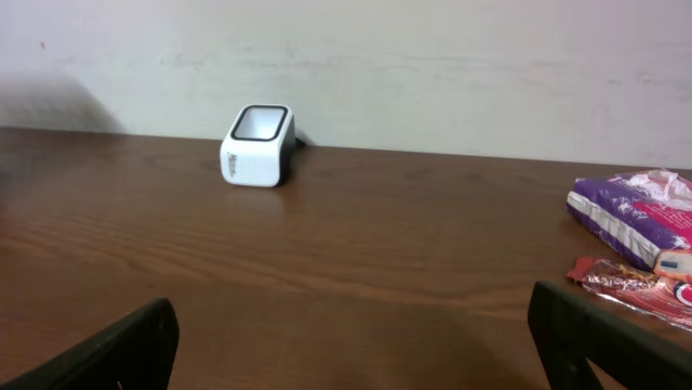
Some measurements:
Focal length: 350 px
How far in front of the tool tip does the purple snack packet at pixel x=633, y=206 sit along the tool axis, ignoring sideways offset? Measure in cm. Roughly 25.1 centimeters.
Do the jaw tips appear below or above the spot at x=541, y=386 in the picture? Above.
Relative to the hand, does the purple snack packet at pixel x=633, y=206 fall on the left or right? Right.
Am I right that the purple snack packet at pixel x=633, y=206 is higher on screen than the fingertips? Yes.
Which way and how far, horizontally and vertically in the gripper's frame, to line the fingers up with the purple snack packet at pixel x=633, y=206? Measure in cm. 29.7 centimeters to the right, then 8.9 centimeters down.
